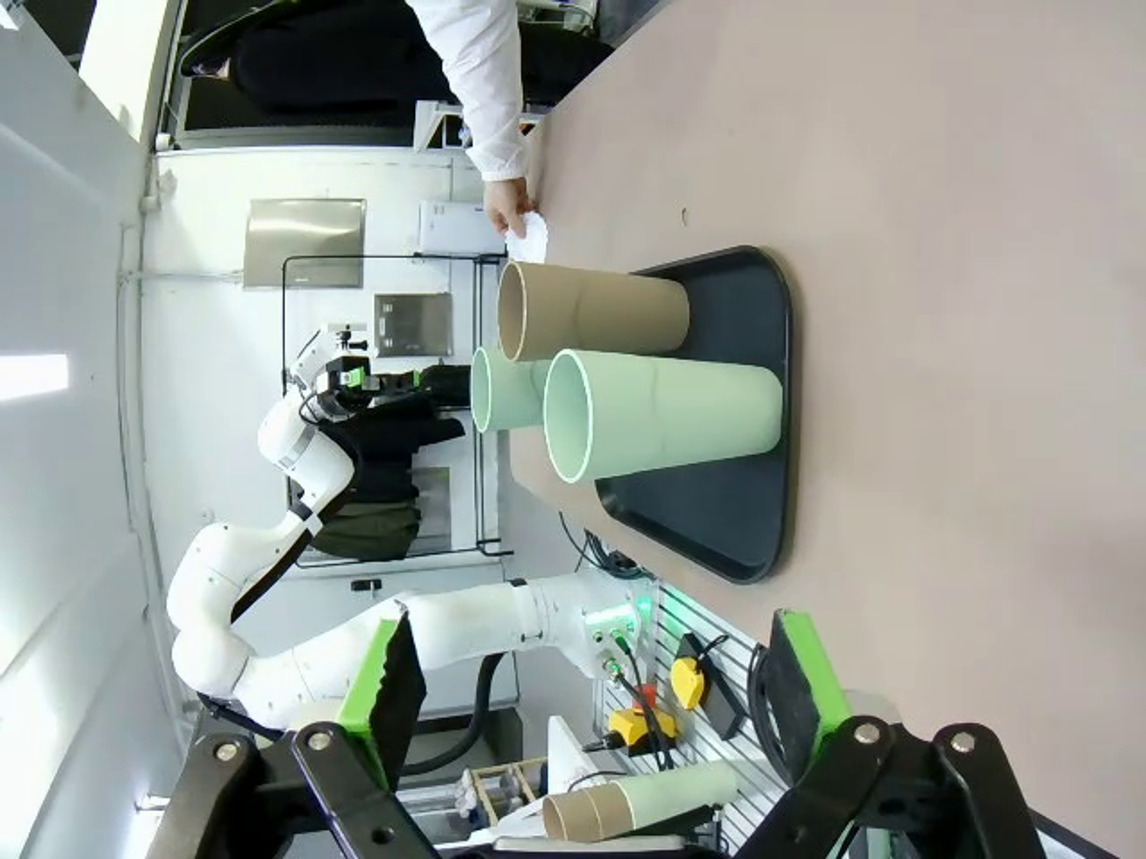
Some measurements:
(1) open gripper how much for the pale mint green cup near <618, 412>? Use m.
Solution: Approx. 0.072 m.
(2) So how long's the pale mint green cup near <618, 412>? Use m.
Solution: Approx. 0.170 m.
